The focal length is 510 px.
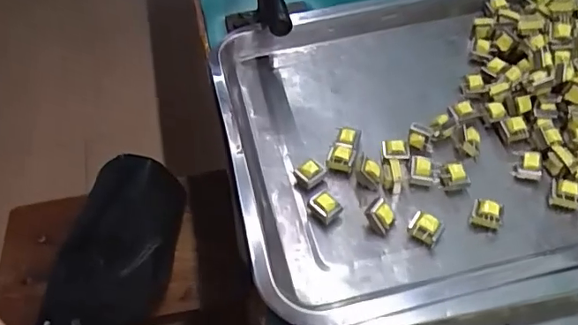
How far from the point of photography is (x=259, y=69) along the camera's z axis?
451 mm

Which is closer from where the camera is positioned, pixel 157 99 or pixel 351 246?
pixel 351 246

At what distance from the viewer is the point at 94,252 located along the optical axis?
0.647 m

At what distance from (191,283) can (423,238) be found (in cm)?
38.3

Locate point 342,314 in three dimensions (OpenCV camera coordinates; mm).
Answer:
(31, 89, 300)

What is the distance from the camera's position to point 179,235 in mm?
672

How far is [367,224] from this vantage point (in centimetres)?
35.9

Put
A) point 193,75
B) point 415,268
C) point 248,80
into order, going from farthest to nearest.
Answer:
1. point 193,75
2. point 248,80
3. point 415,268

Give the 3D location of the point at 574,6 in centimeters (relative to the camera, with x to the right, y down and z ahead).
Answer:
(23.1, -12.6, 42.0)

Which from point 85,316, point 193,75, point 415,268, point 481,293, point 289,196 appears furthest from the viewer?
point 193,75

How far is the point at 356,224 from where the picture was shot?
35.7cm

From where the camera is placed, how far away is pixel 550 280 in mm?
305

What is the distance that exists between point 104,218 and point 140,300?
0.135m

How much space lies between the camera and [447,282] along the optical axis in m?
0.312

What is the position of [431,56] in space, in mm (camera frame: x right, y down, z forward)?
(125, -93, 453)

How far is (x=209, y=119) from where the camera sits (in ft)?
4.331

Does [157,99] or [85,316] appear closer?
[85,316]

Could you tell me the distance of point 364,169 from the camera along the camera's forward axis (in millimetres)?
367

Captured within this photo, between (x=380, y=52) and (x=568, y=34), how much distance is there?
0.147 meters

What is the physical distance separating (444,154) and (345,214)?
0.320 ft

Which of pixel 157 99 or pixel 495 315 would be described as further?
pixel 157 99

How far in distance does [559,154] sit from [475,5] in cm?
17.7

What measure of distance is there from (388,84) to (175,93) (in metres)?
1.049
